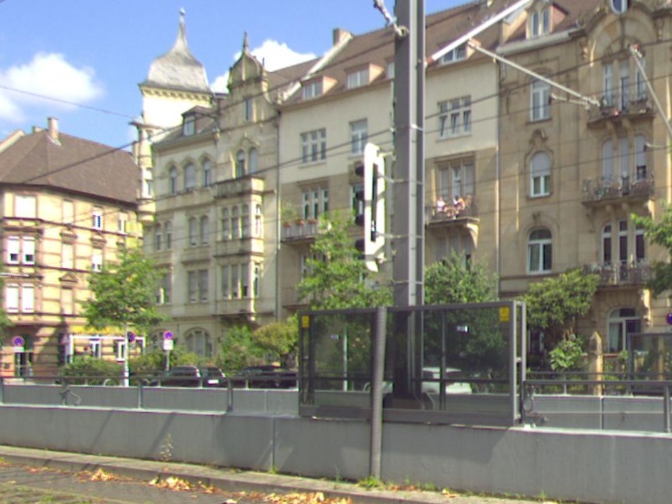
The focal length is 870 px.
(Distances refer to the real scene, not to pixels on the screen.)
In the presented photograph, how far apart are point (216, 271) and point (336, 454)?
46561 millimetres

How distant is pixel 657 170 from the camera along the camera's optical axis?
35421 mm

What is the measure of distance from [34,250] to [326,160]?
35358 mm

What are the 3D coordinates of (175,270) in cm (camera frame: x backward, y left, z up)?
(-6032, 1011, -129)

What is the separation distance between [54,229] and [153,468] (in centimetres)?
7020

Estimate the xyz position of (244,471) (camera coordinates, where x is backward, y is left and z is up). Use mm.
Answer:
(-10699, 1079, -2574)

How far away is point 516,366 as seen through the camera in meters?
7.98

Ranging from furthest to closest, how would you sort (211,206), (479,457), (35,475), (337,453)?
(211,206) > (35,475) > (337,453) > (479,457)

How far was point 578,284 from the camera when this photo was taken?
35648 millimetres

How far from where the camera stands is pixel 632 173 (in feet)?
120

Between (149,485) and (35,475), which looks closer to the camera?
(149,485)

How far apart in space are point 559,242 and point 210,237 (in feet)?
85.7

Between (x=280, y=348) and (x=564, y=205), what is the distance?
15433 millimetres

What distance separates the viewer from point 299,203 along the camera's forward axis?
52.3m

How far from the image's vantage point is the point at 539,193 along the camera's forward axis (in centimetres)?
4032

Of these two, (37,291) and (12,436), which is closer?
(12,436)

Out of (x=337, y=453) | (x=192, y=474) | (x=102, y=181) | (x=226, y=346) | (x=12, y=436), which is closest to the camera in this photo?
(x=337, y=453)

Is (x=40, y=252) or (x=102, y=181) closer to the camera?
(x=40, y=252)

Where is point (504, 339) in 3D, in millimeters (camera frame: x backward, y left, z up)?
(-8207, -1616, -811)

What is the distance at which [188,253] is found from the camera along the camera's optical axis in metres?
59.4

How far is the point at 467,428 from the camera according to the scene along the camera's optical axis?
834 cm

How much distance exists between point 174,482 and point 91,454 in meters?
3.02

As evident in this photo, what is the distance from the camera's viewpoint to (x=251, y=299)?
2093 inches
